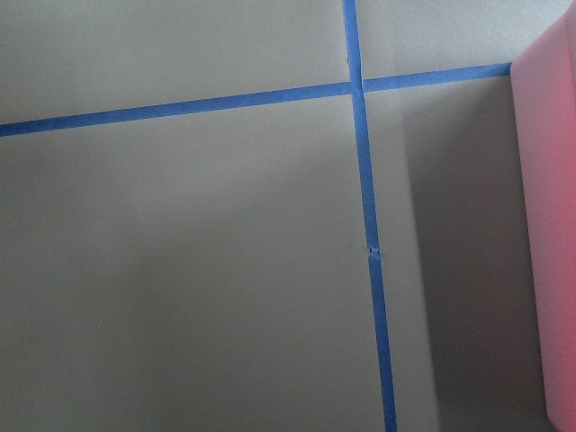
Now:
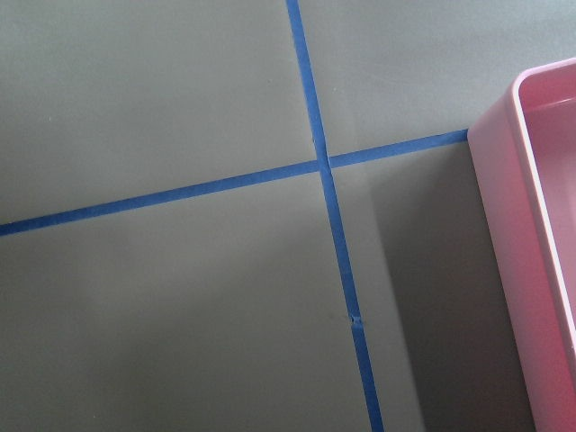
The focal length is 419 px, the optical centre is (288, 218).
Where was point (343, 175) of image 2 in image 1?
[376, 101]
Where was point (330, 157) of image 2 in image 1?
[364, 80]
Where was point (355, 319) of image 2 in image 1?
[374, 250]
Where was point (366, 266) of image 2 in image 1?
[390, 198]
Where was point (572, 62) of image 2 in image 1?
out of view
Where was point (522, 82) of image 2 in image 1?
out of view
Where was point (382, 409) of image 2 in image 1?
[391, 342]
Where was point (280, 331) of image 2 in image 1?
[295, 257]
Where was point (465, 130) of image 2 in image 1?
[508, 64]
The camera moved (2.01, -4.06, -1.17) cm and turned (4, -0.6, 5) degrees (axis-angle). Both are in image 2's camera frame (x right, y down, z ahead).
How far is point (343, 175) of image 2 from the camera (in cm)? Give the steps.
In image 1: (376, 101)
Lens distortion: small
With the camera's turn undone = (376, 101) rotated by (-4, 0.6, -5) degrees = (370, 124)
Disparity in y = 124 − 175 = -51 px
Pixels from centre = 124 − 218 = -94 px
Depth = (focal length × move down − pixels from centre × move ahead) ÷ disparity = (419 × (-4.06) − (-94) × (-1.17)) ÷ (-51) = (-1701.14 − 109.98) ÷ (-51) = -1811.12 ÷ (-51) = 35.5 cm
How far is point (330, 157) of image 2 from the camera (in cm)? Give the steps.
In image 1: (364, 80)
Lens distortion: small
With the camera's turn undone = (364, 80) rotated by (-4, 0.6, -5) degrees = (356, 105)
Disparity in y = 105 − 157 = -52 px
Pixels from centre = 105 − 218 = -113 px
Depth = (focal length × move down − pixels from centre × move ahead) ÷ disparity = (419 × (-4.06) − (-113) × (-1.17)) ÷ (-52) = (-1701.14 − 132.21) ÷ (-52) = -1833.35 ÷ (-52) = 35.3 cm
